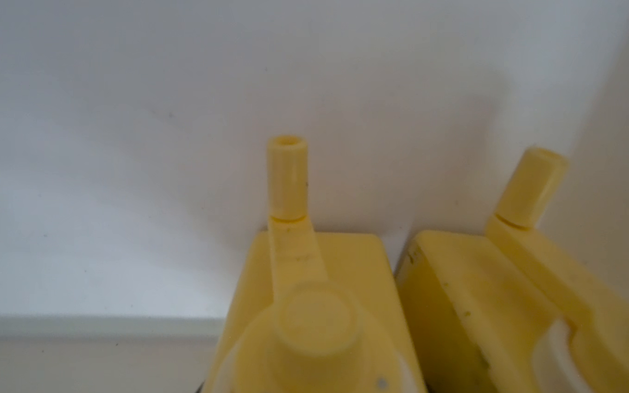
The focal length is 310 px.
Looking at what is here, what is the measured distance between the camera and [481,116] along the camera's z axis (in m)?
0.097

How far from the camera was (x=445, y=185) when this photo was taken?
108 millimetres

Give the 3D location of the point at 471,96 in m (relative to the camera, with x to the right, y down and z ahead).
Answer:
(0.048, -0.028, 0.095)

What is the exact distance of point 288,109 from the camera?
0.095m

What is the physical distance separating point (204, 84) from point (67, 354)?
13.6cm

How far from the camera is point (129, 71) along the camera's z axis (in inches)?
3.50

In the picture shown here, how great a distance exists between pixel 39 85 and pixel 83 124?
14 mm

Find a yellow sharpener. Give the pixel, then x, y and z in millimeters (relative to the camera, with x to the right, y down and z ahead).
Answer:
(305, 270), at (-2, 17, 75)

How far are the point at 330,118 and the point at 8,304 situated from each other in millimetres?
152

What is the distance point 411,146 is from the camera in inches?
3.99

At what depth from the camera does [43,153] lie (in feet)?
0.326

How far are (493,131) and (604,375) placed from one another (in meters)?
0.067

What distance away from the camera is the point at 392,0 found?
8.3 centimetres

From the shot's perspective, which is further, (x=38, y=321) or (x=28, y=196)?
(x=38, y=321)

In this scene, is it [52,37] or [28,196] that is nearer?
[52,37]

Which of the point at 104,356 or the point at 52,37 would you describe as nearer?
the point at 52,37

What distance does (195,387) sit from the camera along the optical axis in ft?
0.439

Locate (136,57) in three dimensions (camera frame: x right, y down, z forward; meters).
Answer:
(-0.049, -0.036, 0.087)
